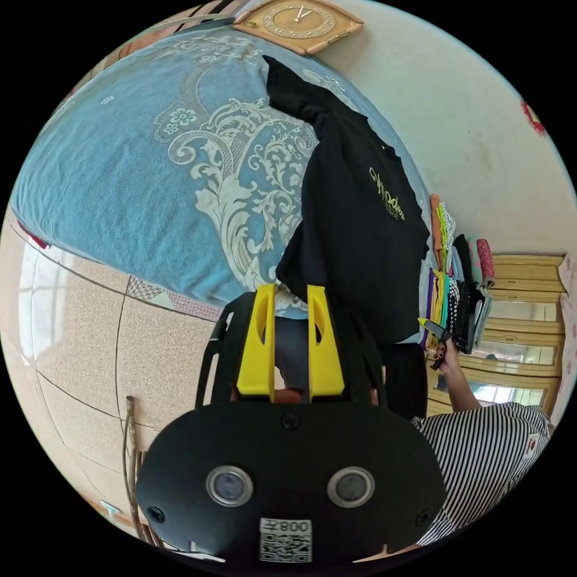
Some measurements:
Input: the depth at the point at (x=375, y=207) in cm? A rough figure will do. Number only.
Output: 45
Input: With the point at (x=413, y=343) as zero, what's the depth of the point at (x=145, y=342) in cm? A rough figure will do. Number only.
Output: -12
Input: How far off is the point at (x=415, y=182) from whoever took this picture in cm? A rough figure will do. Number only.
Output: 80
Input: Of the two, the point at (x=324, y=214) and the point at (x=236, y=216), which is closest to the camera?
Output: point at (x=236, y=216)
